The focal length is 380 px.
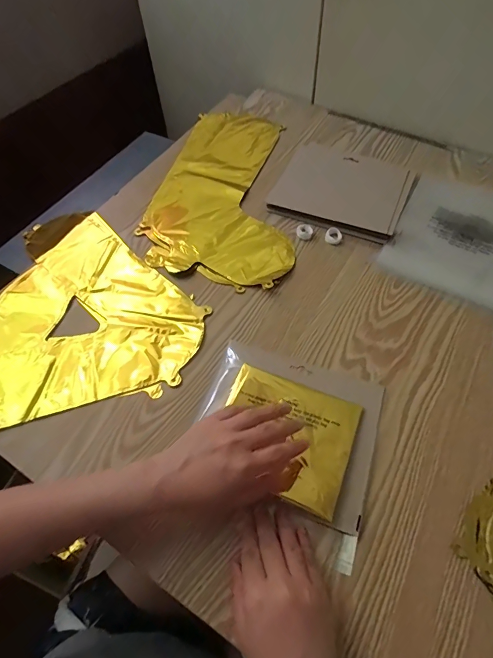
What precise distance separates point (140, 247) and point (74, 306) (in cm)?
13.7

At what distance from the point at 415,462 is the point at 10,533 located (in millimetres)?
375

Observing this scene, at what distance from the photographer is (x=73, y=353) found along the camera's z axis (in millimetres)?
480

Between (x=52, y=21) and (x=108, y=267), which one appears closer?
(x=108, y=267)

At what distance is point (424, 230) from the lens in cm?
57.2

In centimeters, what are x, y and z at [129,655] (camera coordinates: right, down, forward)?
(-11.8, 33.0, 38.5)

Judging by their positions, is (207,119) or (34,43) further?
(34,43)

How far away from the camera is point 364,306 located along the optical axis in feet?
1.67

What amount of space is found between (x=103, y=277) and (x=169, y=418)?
0.786 feet

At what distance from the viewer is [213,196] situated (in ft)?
2.09

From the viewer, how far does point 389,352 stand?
468 millimetres

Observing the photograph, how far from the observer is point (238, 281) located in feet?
1.76

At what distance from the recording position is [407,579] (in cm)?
34.0

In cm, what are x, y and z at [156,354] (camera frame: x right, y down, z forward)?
(-11.1, 3.1, 46.9)

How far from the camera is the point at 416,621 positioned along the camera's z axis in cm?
32.3

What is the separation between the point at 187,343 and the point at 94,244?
0.24m

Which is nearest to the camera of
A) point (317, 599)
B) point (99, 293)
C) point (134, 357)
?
point (317, 599)

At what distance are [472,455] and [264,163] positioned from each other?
0.56m

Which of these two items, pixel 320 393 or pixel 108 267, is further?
pixel 108 267

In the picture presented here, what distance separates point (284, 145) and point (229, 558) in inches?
26.34

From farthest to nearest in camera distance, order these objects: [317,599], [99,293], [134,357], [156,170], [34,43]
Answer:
[34,43], [156,170], [99,293], [134,357], [317,599]

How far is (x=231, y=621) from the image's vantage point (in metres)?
0.32

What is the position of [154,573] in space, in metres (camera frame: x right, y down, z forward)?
(-0.084, 0.224, 0.349)
